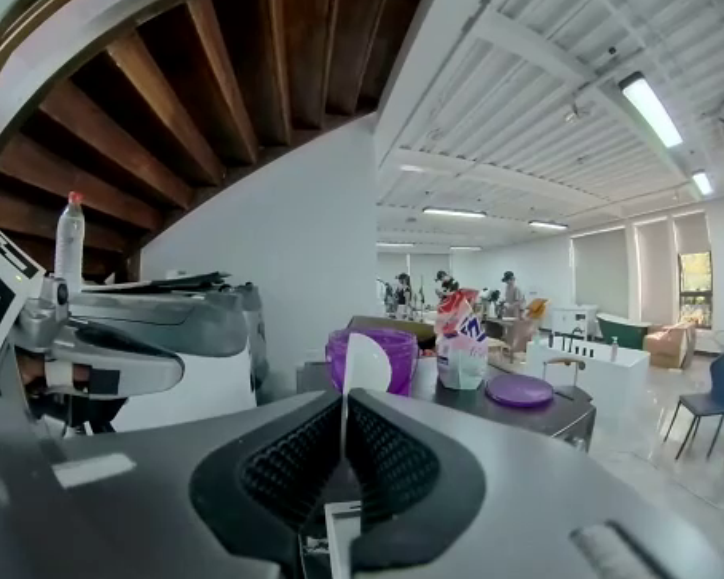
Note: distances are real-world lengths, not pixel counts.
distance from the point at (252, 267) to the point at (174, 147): 0.9 meters.
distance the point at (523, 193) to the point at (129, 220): 4.7 meters.
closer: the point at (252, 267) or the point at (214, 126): The point at (214, 126).
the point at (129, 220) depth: 1.0 meters.
